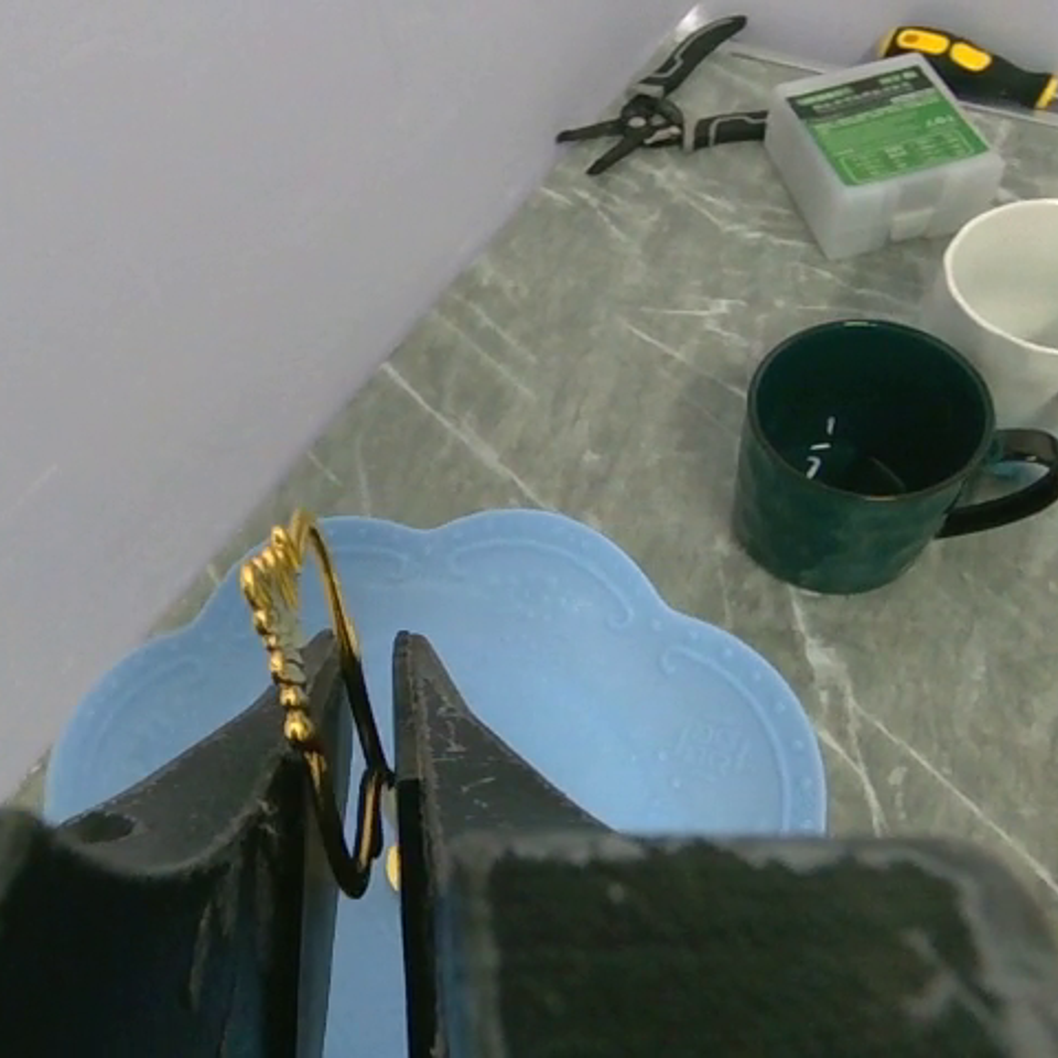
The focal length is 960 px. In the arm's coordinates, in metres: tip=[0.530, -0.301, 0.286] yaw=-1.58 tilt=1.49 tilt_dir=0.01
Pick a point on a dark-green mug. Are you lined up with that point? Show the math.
Dark-green mug: pixel (869, 441)
Going straight down, the gripper lands at: (527, 965)
Offset right in the picture ≈ 0.166 m
Offset up in the picture ≈ 0.203 m
Picture right, in the arm's axes = (cos(yaw), sin(yaw)) = (cos(-1.58), sin(-1.58)) = (-0.009, -1.000)
Picture up, in the arm's axes = (-sin(yaw), cos(yaw)) = (1.000, -0.009)
Move = offset right · picture right + offset up · picture up = 0.166 · (-0.009, -1.000) + 0.203 · (1.000, -0.009) = (0.202, -0.168) m
Goal = tip + move = (0.530, -0.301) + (0.202, -0.168) = (0.732, -0.469) m
Length of the move = √(0.202² + (-0.168)²) = 0.263 m
Lined up (within 0.02 m)? 0.263 ≥ 0.02, so no
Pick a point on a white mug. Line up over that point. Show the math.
White mug: pixel (1056, 303)
Going straight down, the gripper lands at: (527, 965)
Offset right in the picture ≈ 0.252 m
Offset up in the picture ≈ 0.249 m
Picture right, in the arm's axes = (cos(yaw), sin(yaw)) = (cos(-1.58), sin(-1.58)) = (-0.009, -1.000)
Picture up, in the arm's axes = (-sin(yaw), cos(yaw)) = (1.000, -0.009)
Move = offset right · picture right + offset up · picture up = 0.252 · (-0.009, -1.000) + 0.249 · (1.000, -0.009) = (0.247, -0.254) m
Goal = tip + move = (0.530, -0.301) + (0.247, -0.254) = (0.777, -0.555) m
Length of the move = √(0.247² + (-0.254)²) = 0.354 m
Lined up before the move (within 0.02 m)? 0.354 ≥ 0.02, so no
